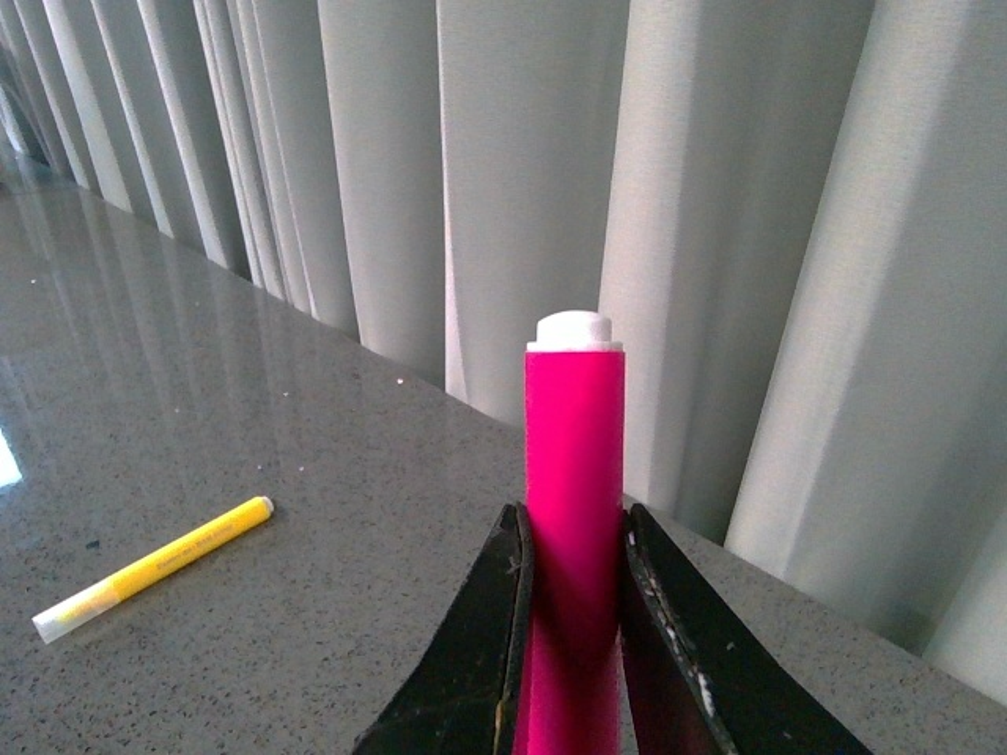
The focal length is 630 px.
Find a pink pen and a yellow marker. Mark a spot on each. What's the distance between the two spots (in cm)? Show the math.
Pink pen: pixel (575, 365), depth ≈ 8.6 cm
Yellow marker: pixel (92, 601), depth ≈ 33.4 cm
Gap in the image plane ≈ 26.1 cm
Depth gap = 33.4 − 8.6 = 24.8 cm
Distance = √(gap in the image plane² + depth gap²) = √(26.1² + 24.8²) = 36.0 cm
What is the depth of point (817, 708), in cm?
6.1
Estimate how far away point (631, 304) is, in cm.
35.4
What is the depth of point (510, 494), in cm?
43.9
